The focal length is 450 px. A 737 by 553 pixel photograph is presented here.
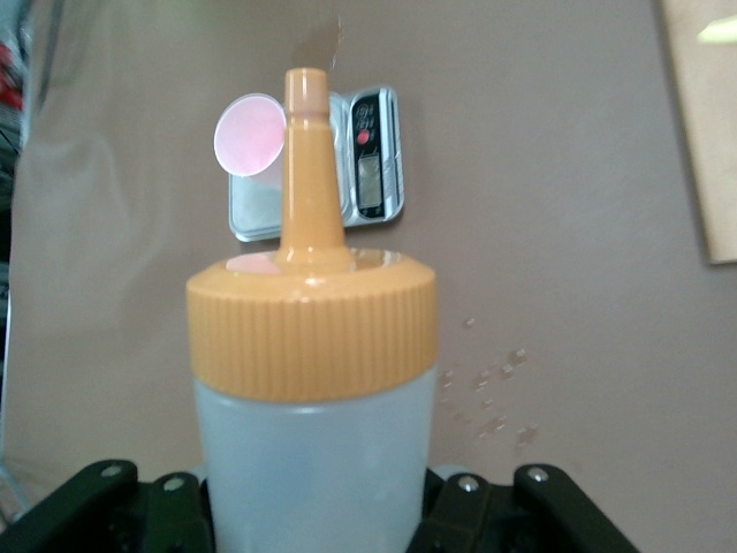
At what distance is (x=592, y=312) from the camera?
401 millimetres

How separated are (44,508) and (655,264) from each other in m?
0.440

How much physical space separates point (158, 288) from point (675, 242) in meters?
0.573

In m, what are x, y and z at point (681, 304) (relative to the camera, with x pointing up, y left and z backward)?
(-0.023, -0.266, -0.378)

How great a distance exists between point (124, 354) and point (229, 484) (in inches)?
22.74

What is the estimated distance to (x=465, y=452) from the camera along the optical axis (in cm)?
42.1

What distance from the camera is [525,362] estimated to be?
0.414 metres

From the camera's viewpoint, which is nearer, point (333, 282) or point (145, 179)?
point (333, 282)

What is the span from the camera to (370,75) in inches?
20.08

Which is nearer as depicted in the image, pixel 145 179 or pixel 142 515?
pixel 142 515

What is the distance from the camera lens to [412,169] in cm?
47.8

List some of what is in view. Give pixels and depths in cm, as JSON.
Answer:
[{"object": "cup", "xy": [250, 134], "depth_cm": 40.6}, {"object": "sauce bottle", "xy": [312, 449], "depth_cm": 7.2}]

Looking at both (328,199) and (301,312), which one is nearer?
(301,312)

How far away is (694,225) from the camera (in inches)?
15.05

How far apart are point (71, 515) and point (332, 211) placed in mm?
80

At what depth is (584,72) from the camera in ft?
1.416

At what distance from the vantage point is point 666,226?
1.280 feet

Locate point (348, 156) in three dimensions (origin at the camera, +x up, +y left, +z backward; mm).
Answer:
(131, 25, -475)
